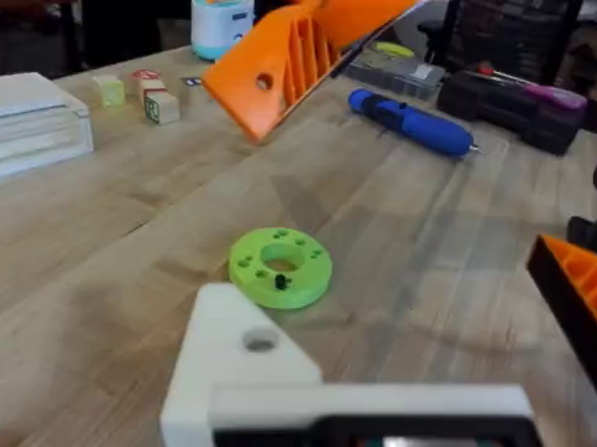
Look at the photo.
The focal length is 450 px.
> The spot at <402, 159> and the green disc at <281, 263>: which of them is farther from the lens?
The spot at <402, 159> sits farther back.
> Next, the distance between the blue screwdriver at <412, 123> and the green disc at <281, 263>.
Looks like 14.2 inches.
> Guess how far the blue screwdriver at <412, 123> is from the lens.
I'd estimate 25.9 inches.
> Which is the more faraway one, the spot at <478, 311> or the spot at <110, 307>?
The spot at <478, 311>.
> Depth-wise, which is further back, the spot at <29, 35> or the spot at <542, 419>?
The spot at <29, 35>, it's more distant.
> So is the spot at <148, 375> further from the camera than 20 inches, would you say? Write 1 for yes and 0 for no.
0
